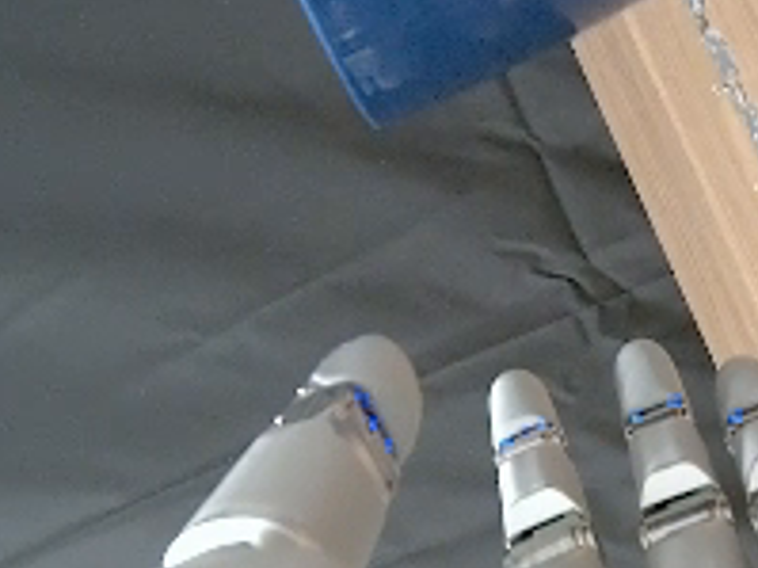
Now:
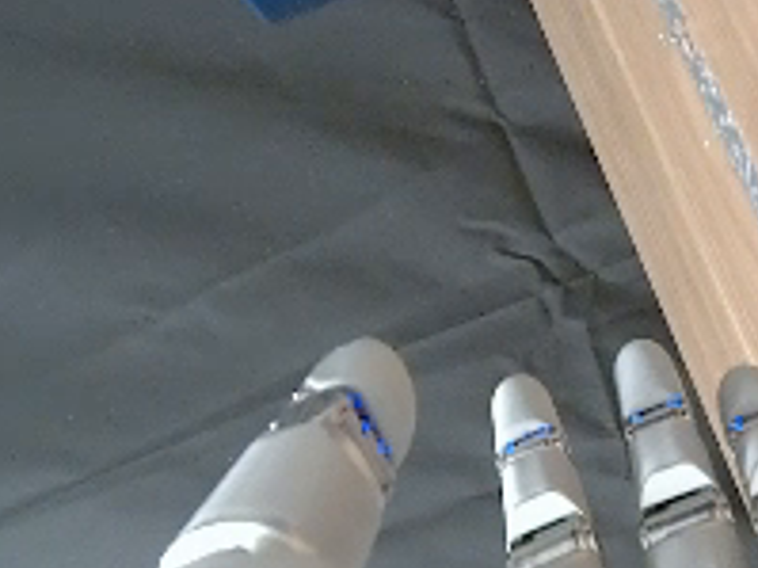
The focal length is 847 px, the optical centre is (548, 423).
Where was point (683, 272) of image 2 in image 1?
[723, 295]
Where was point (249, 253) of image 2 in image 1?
[290, 278]
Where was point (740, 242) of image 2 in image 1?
out of view
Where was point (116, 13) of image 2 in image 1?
[155, 44]
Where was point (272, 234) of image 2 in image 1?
[312, 259]
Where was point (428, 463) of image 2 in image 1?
[458, 480]
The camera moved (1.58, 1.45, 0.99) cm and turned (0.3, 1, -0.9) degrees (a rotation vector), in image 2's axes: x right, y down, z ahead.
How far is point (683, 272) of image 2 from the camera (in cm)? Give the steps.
In image 1: (723, 295)
Lens distortion: small, but non-square pixels can throw off triangulation
Depth by eye ≈ 42.0 cm
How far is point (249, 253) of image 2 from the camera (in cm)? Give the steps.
In image 1: (290, 278)
Lens distortion: small, but non-square pixels can throw off triangulation
Depth by eye ≈ 60.7 cm
